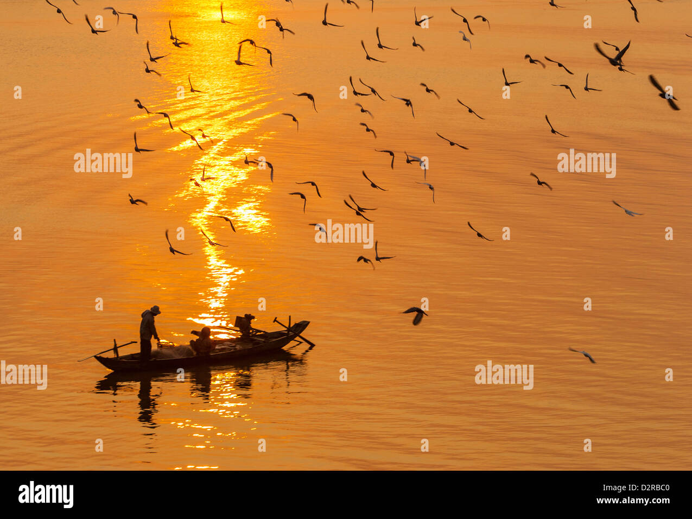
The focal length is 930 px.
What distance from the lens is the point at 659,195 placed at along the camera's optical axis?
69799 mm

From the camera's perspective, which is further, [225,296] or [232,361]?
[225,296]

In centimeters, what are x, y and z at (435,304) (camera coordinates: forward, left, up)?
(4717, -456, -231)

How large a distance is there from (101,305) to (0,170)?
30.3 m

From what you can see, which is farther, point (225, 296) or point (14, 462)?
point (225, 296)

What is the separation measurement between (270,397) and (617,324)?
19205mm

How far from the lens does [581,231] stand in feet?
203

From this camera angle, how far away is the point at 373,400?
1403 inches

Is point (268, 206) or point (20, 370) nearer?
point (20, 370)

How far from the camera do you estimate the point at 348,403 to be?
35.2 meters

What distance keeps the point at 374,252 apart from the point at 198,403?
24917 millimetres

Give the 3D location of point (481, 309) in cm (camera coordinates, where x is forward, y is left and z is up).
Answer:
(4667, -684, -250)

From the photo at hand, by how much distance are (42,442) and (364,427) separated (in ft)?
36.4

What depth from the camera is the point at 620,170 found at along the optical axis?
253ft

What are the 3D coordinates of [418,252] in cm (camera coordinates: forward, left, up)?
(5676, -446, 45)

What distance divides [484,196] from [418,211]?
619cm

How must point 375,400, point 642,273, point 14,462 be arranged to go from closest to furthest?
point 14,462, point 375,400, point 642,273

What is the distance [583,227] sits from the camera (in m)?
63.0

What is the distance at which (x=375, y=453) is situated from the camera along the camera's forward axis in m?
30.8

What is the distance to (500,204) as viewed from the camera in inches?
2621

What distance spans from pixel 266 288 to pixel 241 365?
10.7m

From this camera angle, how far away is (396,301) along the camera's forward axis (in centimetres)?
4829

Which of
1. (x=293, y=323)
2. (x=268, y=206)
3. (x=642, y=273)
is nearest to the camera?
(x=293, y=323)
